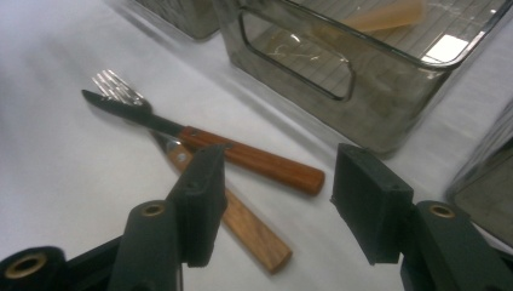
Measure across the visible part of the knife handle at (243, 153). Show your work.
Actual size ≈ 9.7 cm
Opposite edges: (183, 129), (321, 185)
Size in pixels = √((321 - 183)² + (185 - 129)²) = 149 px
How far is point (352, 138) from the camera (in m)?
0.165
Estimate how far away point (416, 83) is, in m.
0.104
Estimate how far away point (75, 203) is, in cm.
17.6
